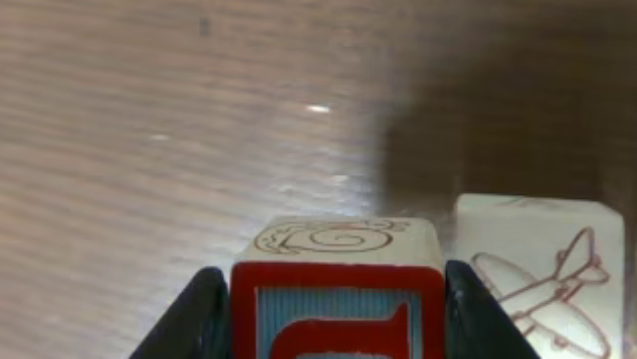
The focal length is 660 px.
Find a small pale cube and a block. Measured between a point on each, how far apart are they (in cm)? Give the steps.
Small pale cube: at (541, 245), depth ≈ 12.0 cm
Block: at (339, 277), depth ≈ 8.1 cm
Difference in the image plane ≈ 3.8 cm
Depth difference = 12.0 - 8.1 = 3.9 cm
Distance = √(difference in the image plane² + depth difference²) = √(3.8² + 3.9²) = 5.4 cm
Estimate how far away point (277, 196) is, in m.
0.165
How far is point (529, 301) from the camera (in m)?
0.120
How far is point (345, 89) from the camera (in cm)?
16.3
